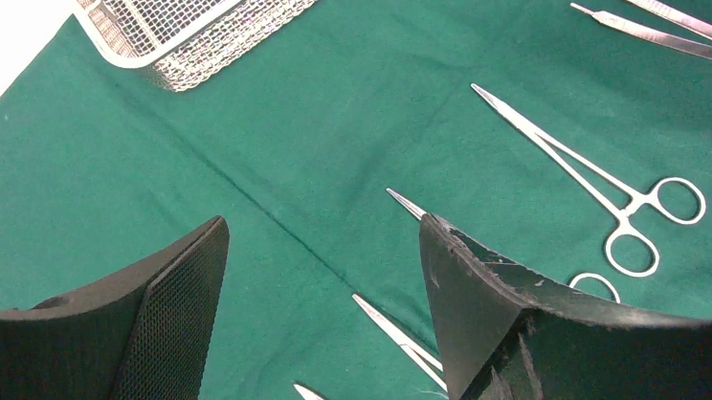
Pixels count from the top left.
the scissors @ (544, 140)/the tweezers @ (647, 4) closer to jaws - the scissors
